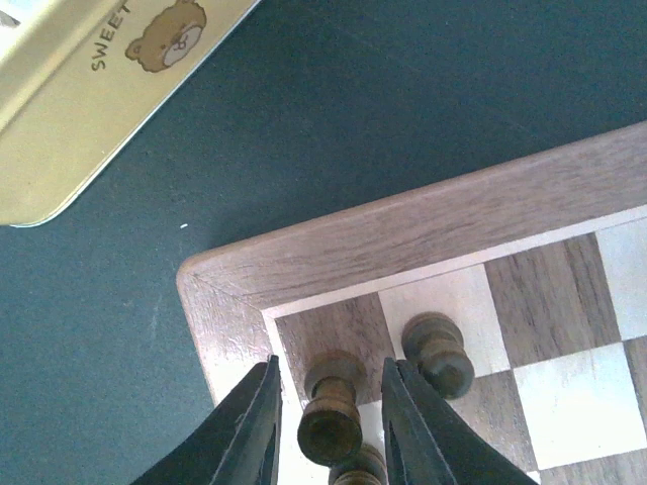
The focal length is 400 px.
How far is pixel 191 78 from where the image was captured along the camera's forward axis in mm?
132

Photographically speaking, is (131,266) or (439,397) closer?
(439,397)

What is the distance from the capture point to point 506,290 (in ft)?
0.347

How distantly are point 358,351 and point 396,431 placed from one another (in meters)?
0.031

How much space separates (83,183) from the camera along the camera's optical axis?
13.4 centimetres

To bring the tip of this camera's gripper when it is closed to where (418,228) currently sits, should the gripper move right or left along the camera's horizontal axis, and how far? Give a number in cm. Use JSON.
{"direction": "right", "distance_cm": 2.4}

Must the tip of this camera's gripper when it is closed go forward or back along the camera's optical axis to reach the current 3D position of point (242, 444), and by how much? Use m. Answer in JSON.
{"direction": "back", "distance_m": 0.035}

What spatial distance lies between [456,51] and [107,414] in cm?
17.5

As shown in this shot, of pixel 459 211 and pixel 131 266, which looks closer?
pixel 459 211

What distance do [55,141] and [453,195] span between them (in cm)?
11.0

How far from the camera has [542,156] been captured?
0.338ft

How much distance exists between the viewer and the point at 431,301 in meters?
0.108

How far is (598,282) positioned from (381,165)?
7.0cm

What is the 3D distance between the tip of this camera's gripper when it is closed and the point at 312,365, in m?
0.017

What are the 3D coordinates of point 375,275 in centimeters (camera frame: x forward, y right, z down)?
(10.8, 1.5, 0.9)

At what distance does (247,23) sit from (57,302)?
4.67 inches

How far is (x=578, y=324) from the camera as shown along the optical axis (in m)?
0.105

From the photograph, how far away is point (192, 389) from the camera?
5.55 inches

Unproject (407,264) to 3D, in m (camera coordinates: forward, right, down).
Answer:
(0.107, 0.024, 0.006)

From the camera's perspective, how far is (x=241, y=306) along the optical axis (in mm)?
112

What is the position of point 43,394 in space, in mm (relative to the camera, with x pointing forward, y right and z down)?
(145, -102, 56)

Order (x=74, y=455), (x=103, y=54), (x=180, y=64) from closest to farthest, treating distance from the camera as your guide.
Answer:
(x=103, y=54) → (x=180, y=64) → (x=74, y=455)

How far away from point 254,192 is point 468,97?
0.076 m

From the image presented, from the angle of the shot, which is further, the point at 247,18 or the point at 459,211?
the point at 247,18

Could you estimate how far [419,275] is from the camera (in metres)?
0.107

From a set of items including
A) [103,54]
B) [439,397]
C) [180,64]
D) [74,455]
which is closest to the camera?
[439,397]

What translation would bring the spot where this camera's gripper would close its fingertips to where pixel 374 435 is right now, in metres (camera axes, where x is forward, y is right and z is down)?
(0.017, 0.013, 0.022)
